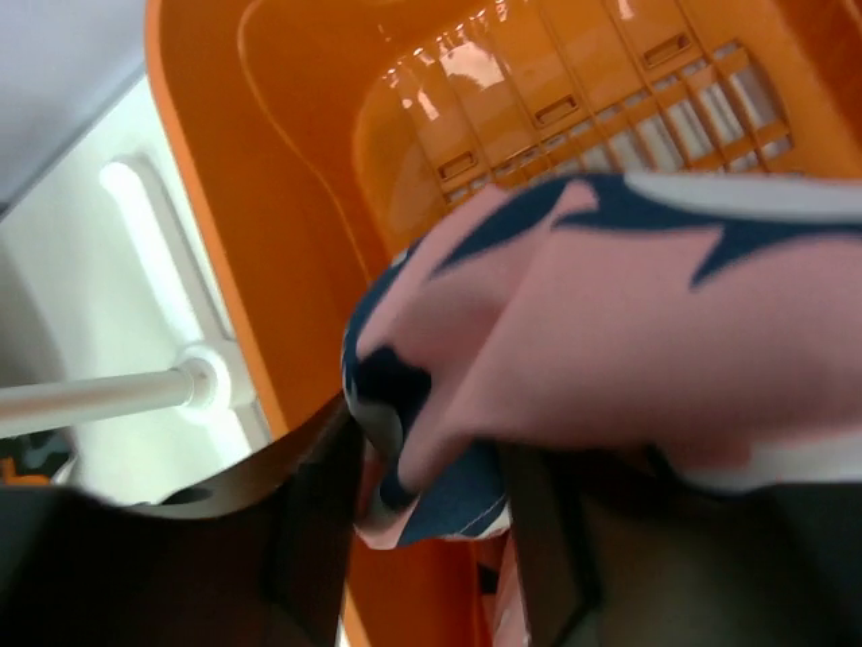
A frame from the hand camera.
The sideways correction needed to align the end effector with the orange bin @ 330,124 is 2.3 inches left.
